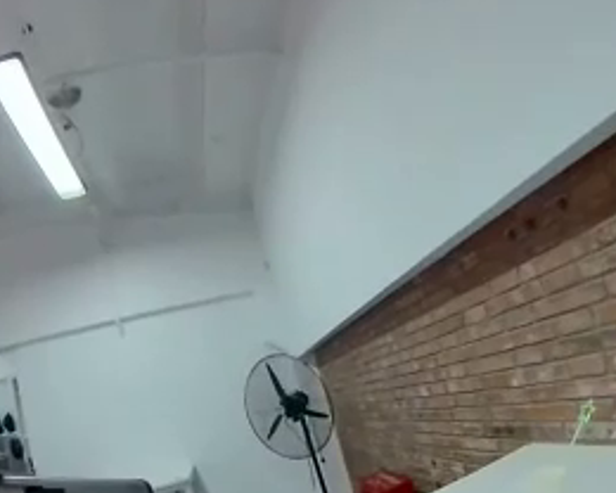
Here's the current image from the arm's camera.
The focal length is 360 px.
Which is more close to camera, the thin star stick at (581, 427) or point (425, 219)?
[1] the thin star stick at (581, 427) [2] point (425, 219)
1
How far from the camera would you say point (380, 238) is?
[1] 425 cm [2] 86 cm [3] 249 cm [4] 146 cm
4
Work out how far point (425, 219) is from the thin star stick at (581, 427).
[1] 211 cm [2] 129 cm [3] 79 cm
3
What's the depth of point (50, 238) in this frame?
[1] 100 cm [2] 178 cm [3] 318 cm
3
What's the depth to point (394, 323)?
[1] 172 cm [2] 80 cm [3] 54 cm [4] 117 cm
1
